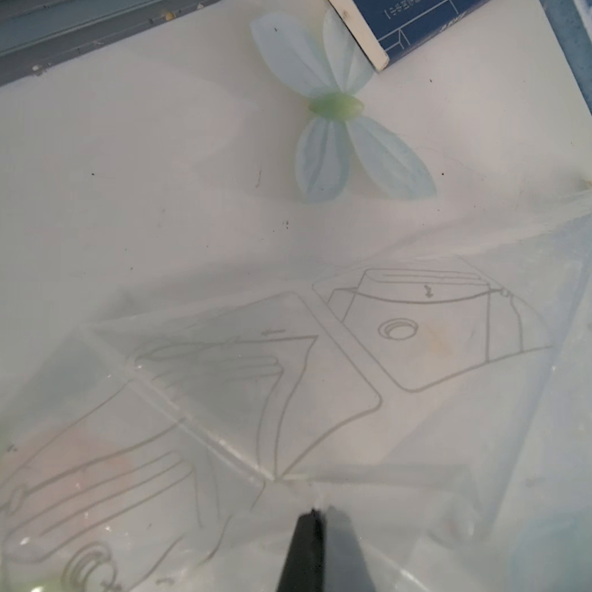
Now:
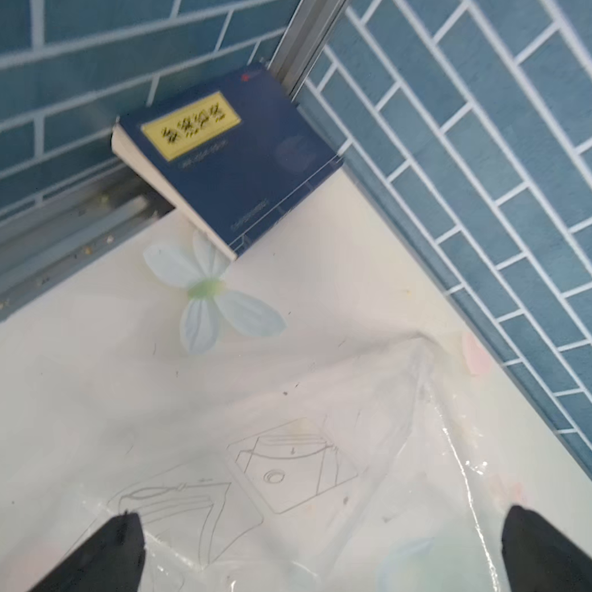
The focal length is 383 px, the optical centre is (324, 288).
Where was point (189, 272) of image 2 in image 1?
[315, 75]
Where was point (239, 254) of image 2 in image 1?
[392, 59]
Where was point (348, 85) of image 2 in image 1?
out of view
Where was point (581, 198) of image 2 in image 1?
out of view
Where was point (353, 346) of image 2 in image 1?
[512, 244]
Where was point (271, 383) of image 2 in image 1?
[410, 268]
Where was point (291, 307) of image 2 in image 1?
[443, 167]
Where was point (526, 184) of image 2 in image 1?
out of view
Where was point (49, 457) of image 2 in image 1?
[98, 305]
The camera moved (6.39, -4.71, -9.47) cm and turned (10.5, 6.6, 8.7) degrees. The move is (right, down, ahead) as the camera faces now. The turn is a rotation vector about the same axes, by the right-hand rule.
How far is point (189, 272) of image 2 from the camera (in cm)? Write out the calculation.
In image 1: (315, 75)
Lens distortion: small, but non-square pixels can throw off triangulation
Depth by eye ≈ 29.6 cm
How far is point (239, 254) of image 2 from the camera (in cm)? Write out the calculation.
In image 1: (392, 59)
Lens distortion: small, but non-square pixels can throw off triangulation
Depth by eye ≈ 30.7 cm
